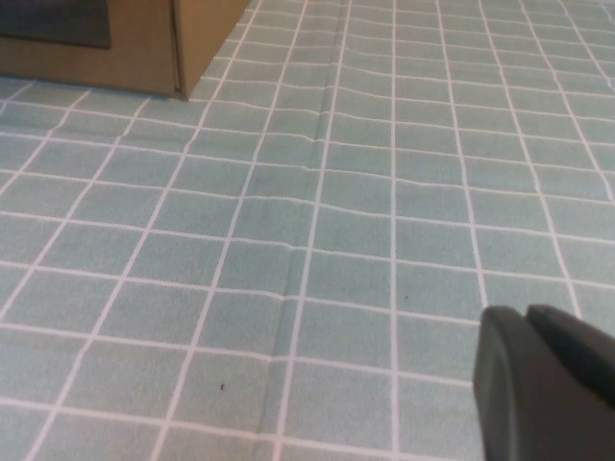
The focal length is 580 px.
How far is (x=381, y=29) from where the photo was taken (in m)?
0.589

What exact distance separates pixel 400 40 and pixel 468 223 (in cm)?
27.7

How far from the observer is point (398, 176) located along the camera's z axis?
15.58 inches

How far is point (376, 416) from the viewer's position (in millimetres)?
256

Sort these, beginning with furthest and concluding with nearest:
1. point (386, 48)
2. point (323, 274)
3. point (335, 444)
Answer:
point (386, 48)
point (323, 274)
point (335, 444)

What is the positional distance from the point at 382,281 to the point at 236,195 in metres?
0.113

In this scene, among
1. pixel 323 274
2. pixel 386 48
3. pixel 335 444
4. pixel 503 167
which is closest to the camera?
pixel 335 444

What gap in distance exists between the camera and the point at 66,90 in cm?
45.9

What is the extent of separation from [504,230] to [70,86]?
1.132ft

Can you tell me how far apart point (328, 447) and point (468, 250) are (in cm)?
15.5

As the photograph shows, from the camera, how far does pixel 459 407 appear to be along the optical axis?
0.261m

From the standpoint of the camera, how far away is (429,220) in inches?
14.22

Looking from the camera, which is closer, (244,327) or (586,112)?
(244,327)

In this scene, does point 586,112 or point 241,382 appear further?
point 586,112

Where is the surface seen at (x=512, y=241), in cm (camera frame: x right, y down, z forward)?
(12.8, 0.3, 35.0)

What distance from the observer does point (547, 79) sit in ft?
1.709

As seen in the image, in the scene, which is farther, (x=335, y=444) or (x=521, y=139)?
(x=521, y=139)

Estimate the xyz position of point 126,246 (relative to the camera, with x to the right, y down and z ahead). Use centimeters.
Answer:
(-9.8, 0.5, 32.9)

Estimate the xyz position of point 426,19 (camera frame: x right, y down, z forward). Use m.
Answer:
(0.133, -0.229, 0.616)

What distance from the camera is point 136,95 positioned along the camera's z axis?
460 mm

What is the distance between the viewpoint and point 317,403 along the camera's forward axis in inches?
10.19

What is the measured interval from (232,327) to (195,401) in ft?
0.145

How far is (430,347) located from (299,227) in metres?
0.109
